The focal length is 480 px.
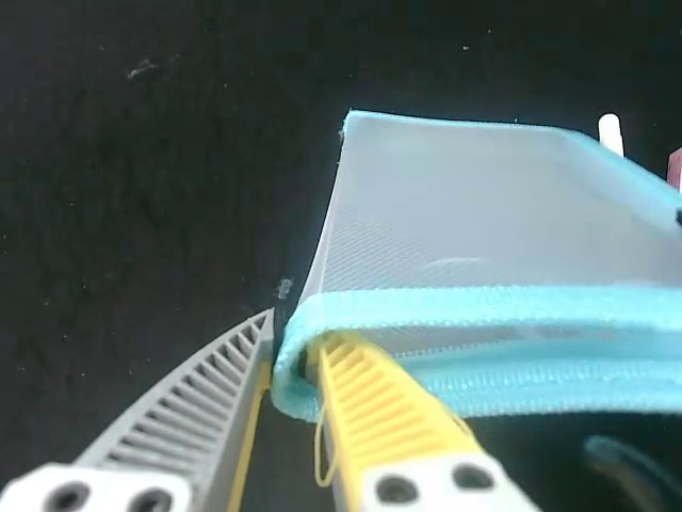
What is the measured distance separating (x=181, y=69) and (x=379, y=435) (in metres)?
0.325

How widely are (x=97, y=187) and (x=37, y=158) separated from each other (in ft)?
0.174

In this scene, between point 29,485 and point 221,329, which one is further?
point 221,329

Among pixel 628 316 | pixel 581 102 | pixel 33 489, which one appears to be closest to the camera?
pixel 33 489

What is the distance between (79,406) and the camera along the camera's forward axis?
1.028 ft

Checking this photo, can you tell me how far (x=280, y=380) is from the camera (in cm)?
11.7

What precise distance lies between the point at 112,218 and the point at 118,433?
276mm

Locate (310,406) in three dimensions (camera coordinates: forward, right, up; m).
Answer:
(0.117, -0.004, -0.038)

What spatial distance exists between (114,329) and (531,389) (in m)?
0.278

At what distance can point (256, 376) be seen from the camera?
0.359 feet

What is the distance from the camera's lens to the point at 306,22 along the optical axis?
0.339 m

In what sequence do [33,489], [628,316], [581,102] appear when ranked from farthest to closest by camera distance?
[581,102], [628,316], [33,489]

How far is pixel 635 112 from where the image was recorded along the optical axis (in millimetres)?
304

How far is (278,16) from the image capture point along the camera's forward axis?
1.124 ft

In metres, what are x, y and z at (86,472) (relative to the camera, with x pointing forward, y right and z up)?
(0.074, -0.037, -0.034)

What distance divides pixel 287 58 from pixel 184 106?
3.10 inches

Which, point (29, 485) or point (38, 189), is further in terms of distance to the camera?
point (38, 189)

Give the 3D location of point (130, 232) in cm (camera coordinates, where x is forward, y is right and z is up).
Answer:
(32.9, -13.5, 1.2)

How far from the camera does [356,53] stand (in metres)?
0.332

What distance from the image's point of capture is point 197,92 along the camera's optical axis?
0.341m

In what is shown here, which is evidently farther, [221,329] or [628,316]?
[221,329]

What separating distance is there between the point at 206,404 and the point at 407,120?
0.846ft

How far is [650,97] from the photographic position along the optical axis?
30.5 centimetres
